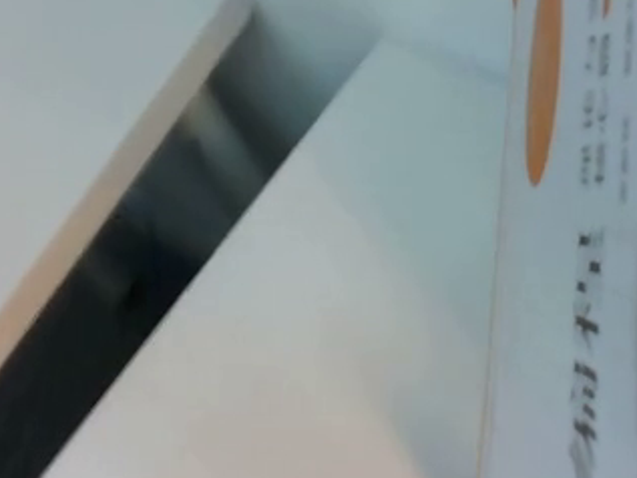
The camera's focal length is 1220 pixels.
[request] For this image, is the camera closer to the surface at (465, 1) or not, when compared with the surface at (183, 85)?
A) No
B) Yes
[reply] B)
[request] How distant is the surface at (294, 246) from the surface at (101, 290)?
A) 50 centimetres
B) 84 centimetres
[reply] B)
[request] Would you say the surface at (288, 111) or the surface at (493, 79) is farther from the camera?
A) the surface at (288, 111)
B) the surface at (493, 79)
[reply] A)
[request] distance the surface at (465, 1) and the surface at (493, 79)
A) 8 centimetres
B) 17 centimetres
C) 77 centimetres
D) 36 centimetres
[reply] A)
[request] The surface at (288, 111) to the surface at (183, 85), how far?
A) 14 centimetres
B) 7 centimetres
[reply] A)
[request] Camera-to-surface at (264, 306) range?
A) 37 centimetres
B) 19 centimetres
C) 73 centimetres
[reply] C)
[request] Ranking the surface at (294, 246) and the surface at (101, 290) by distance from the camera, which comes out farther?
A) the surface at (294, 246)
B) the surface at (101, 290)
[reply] B)
